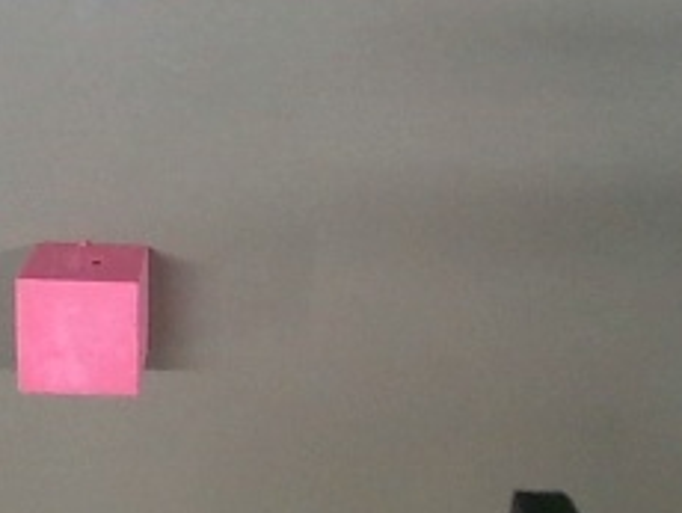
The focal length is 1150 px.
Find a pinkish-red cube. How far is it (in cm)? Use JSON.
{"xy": [78, 289], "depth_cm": 55.8}
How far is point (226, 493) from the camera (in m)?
0.640
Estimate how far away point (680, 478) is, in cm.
64.0
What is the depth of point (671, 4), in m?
0.591
